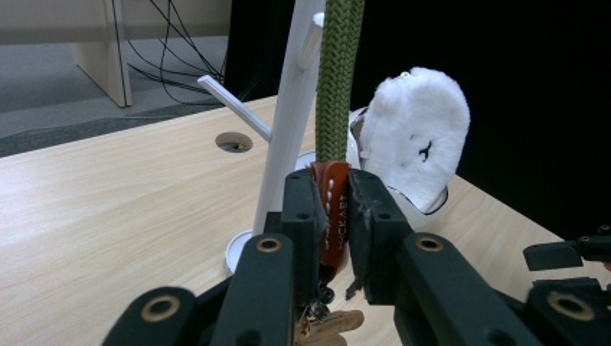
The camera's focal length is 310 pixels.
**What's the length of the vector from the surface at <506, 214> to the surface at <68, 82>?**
1.93m.

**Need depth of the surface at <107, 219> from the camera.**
0.28m.

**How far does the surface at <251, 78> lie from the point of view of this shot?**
1.47m.

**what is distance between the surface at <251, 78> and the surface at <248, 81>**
0.02m.

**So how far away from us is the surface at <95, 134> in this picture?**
1.31m.

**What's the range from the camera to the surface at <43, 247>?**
0.25m.

